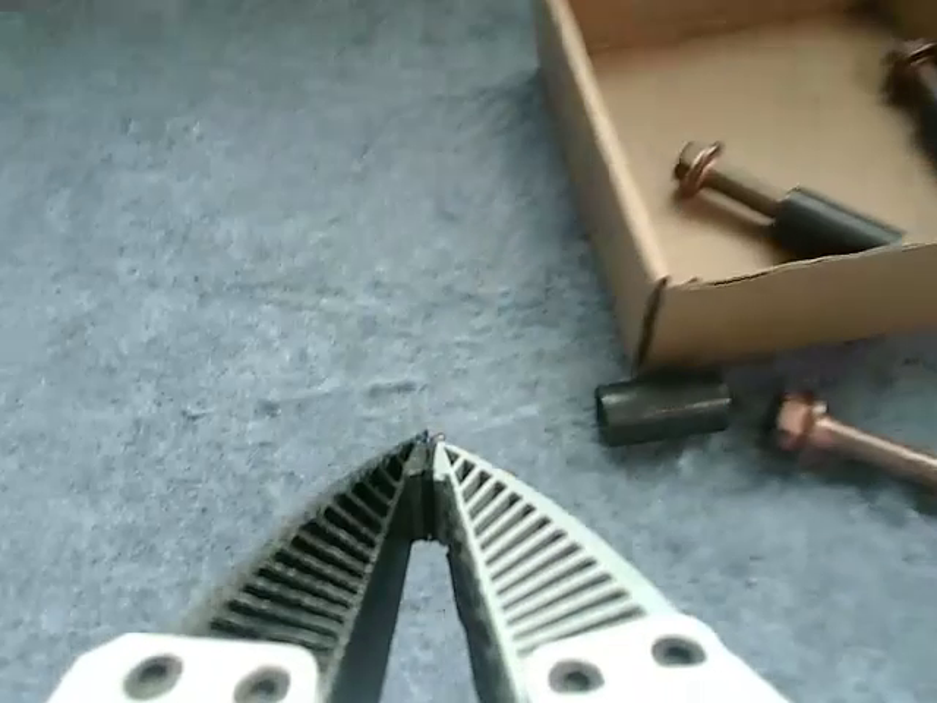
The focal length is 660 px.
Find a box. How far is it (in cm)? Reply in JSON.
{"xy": [792, 308], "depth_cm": 18.0}
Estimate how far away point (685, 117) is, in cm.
25.1
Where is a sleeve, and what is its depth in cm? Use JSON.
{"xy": [663, 409], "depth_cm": 18.4}
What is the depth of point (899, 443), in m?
0.176
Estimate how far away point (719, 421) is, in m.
0.186
